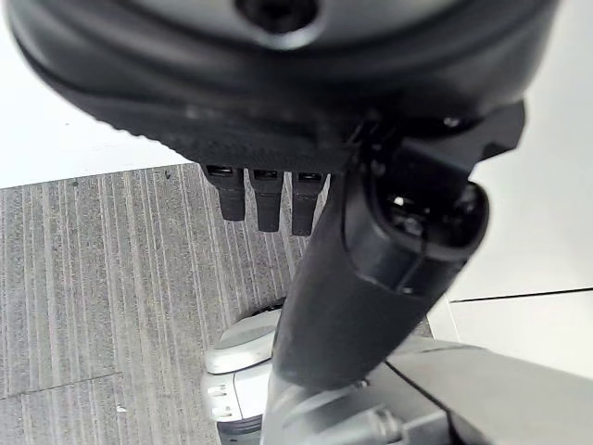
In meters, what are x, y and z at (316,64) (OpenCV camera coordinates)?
(0.001, -0.025, 0.042)

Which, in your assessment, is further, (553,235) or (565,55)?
(553,235)

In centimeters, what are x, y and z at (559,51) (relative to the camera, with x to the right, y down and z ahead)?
(24.6, -17.7, 27.0)

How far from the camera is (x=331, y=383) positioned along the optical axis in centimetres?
8.7

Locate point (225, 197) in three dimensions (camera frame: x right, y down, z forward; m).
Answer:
(-0.042, -0.018, 0.144)

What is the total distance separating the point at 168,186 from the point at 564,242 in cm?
69.1

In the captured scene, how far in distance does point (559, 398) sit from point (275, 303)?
1.837 ft

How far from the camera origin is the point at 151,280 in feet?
1.92

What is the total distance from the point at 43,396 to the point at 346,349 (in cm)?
72.3

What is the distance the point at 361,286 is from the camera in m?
0.06

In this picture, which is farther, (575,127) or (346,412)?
(575,127)

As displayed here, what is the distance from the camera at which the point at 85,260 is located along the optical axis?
1.900ft

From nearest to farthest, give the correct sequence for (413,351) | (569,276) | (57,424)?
(413,351) → (569,276) → (57,424)

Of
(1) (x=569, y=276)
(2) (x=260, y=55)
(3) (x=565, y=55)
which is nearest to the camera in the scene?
(2) (x=260, y=55)

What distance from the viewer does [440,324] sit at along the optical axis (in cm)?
59.1

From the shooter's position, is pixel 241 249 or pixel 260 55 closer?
pixel 260 55

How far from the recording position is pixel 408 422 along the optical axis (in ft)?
0.23

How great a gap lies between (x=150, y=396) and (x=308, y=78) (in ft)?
2.19

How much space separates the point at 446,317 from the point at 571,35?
47.2 centimetres

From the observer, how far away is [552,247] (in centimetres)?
31.6

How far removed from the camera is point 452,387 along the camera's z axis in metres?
0.08

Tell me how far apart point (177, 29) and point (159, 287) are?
0.63 metres

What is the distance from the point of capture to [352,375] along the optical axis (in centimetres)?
8.3
